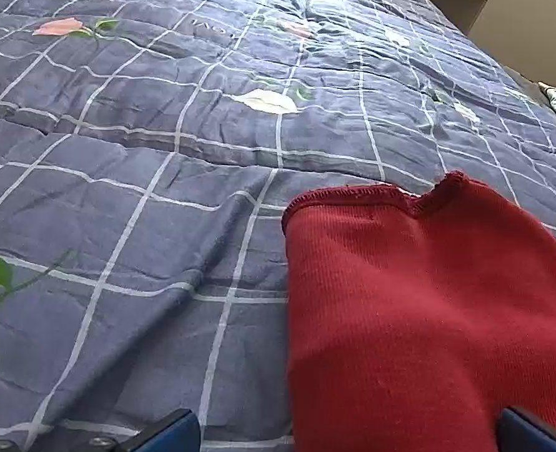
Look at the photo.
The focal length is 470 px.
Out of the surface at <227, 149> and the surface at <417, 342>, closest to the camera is the surface at <417, 342>.
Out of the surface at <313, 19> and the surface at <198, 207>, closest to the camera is the surface at <198, 207>.
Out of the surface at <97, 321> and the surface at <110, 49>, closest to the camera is the surface at <97, 321>.
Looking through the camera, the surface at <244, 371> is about 17.1 centimeters away.
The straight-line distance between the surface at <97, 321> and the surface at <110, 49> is 27.4 centimeters.
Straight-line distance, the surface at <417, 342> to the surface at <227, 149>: 18.7 centimeters.
